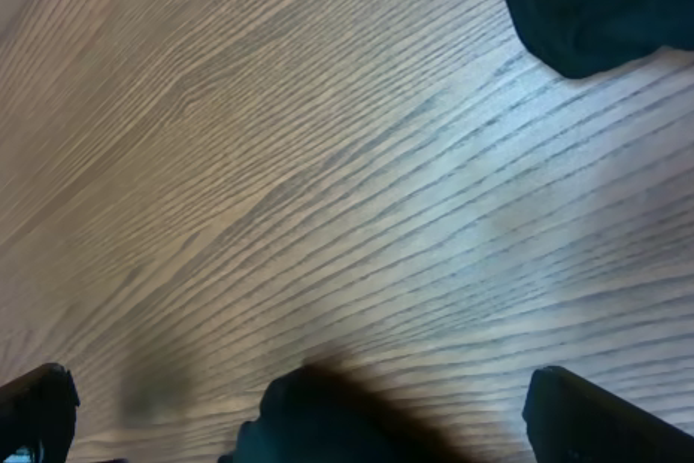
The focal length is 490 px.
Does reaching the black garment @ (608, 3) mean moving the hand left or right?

right

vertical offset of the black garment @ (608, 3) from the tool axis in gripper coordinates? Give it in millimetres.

up by 68

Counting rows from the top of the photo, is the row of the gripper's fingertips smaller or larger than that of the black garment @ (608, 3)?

larger

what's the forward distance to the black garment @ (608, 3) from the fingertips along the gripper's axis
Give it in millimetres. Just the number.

135

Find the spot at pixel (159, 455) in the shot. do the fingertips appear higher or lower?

higher

